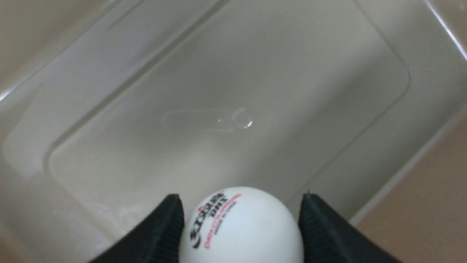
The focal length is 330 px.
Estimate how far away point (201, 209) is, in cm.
9.8
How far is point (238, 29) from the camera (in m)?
0.163
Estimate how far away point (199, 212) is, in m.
0.098
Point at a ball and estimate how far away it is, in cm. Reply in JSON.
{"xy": [240, 229], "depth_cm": 8.9}
